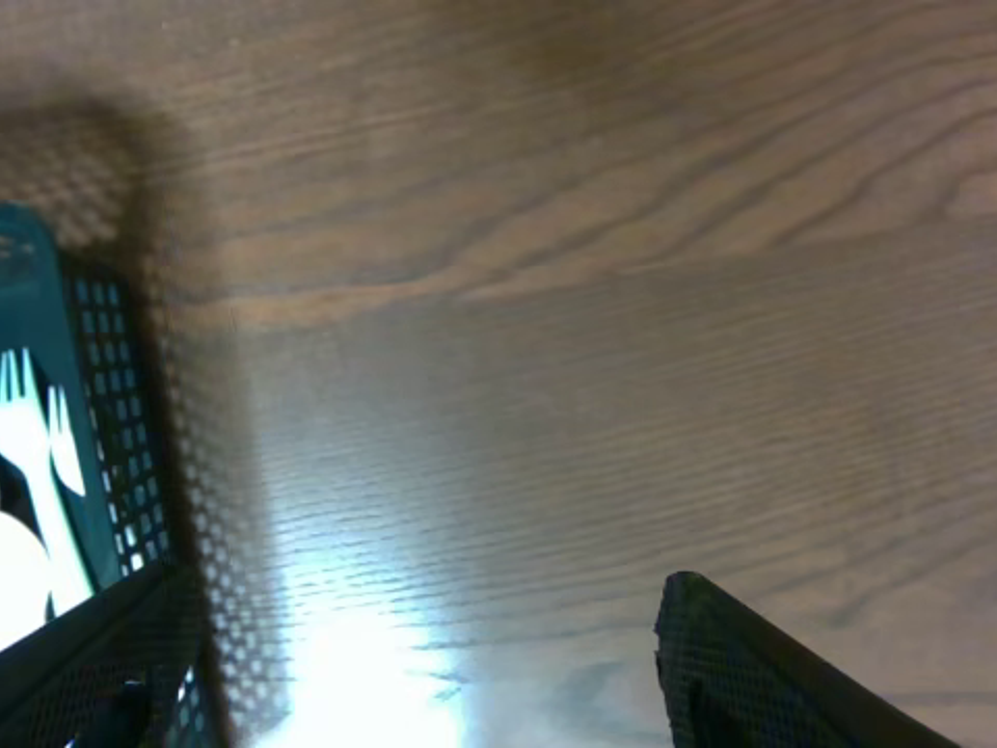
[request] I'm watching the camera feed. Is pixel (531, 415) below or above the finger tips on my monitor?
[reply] above
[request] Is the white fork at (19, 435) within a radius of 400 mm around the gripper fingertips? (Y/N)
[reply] Y
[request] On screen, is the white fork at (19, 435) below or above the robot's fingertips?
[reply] above
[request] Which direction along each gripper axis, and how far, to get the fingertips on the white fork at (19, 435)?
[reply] left by 185 mm, down by 83 mm and forward by 193 mm
